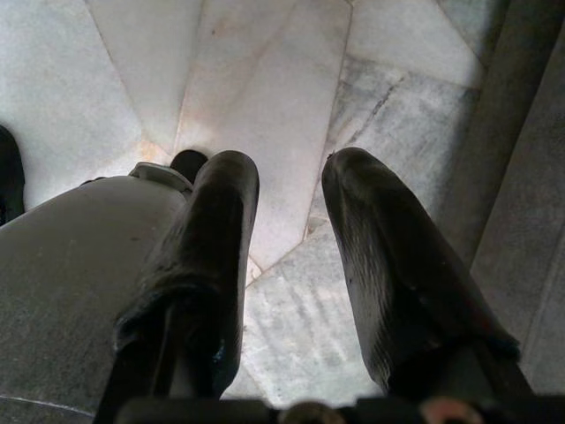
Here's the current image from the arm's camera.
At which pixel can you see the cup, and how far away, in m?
Not in this picture.
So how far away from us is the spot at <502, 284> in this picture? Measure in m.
~0.450 metres.
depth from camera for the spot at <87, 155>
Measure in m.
~0.570 metres.
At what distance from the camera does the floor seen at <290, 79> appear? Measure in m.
~0.594 metres.
